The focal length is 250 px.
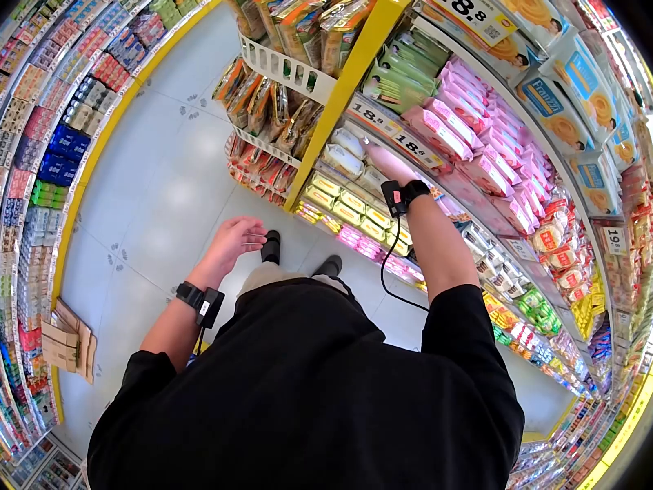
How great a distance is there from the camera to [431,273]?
16.38 inches

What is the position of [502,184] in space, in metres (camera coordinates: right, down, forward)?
(0.300, -0.104, 0.339)

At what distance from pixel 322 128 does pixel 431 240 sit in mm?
302

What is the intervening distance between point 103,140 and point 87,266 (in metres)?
1.027

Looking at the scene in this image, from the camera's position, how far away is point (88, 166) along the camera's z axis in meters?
1.160

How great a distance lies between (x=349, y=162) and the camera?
56.5cm

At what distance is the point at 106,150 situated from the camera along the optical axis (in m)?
1.296

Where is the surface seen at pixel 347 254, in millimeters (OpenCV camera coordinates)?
(135, 63, 1619)

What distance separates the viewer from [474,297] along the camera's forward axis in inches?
12.69

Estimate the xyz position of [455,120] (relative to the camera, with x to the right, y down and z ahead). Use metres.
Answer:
(0.198, -0.188, 0.310)

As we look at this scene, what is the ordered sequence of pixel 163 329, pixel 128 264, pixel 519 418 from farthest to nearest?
1. pixel 128 264
2. pixel 163 329
3. pixel 519 418

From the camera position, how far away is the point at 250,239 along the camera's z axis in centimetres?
54.6

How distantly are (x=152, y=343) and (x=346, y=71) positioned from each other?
0.546 meters

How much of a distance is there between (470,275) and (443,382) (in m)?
0.220

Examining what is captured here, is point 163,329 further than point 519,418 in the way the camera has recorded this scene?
Yes

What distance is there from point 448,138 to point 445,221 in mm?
158

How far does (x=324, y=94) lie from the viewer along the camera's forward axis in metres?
0.385

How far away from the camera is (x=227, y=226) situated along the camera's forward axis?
0.478 metres

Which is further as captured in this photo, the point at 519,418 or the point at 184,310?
the point at 184,310

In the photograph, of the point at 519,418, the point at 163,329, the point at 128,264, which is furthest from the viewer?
the point at 128,264

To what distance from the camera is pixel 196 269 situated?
413mm

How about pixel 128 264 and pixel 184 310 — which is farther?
pixel 128 264

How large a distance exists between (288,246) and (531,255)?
1326 mm
